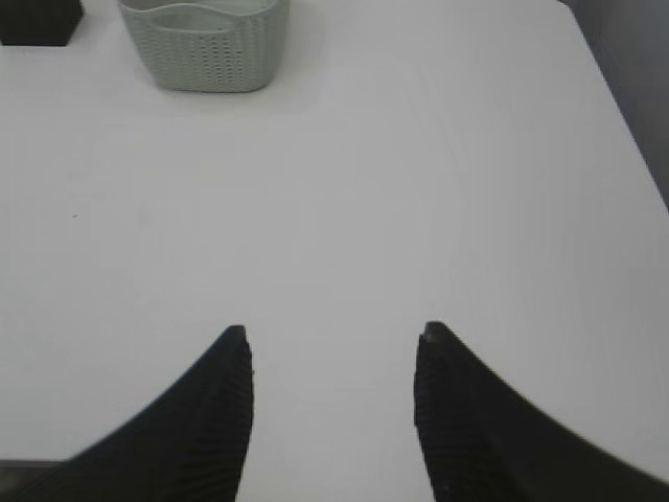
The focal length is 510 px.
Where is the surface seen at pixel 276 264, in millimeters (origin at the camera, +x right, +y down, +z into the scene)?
(-48, 26, 404)

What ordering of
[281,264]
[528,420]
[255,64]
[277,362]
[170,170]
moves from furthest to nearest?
[255,64] > [170,170] > [281,264] > [277,362] > [528,420]

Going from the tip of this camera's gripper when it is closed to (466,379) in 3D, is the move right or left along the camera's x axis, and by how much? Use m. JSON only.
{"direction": "right", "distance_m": 0.024}

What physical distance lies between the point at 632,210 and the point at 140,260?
1.357 ft

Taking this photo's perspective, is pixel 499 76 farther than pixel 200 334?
Yes

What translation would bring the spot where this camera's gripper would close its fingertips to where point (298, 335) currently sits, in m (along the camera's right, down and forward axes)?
(-0.026, 0.049, 0.247)

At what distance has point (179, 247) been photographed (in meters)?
0.41

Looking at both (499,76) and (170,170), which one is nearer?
(170,170)

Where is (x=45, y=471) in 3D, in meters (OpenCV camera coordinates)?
(-0.175, 0.144, 0.311)

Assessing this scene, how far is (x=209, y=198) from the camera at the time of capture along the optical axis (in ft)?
1.45

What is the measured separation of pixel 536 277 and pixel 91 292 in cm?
33.9

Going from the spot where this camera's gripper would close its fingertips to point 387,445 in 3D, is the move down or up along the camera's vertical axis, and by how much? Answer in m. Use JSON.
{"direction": "down", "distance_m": 0.109}

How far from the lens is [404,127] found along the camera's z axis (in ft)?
1.66

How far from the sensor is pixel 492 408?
8.1 centimetres

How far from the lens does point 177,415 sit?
0.262 feet

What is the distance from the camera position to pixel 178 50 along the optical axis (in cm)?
48.0

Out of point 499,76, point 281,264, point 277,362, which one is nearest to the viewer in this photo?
point 277,362

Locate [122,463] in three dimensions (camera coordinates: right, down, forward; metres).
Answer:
(-0.028, 0.030, 0.067)

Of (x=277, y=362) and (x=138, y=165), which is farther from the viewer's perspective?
(x=138, y=165)

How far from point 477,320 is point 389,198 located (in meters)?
0.13

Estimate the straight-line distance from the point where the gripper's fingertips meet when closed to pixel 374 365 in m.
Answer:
0.25

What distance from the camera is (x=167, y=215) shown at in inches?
16.89

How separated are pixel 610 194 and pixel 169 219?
384 mm

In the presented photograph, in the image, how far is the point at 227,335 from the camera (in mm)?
109

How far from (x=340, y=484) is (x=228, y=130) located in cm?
32.9

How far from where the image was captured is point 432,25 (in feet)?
2.02

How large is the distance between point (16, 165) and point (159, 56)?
6.32 inches
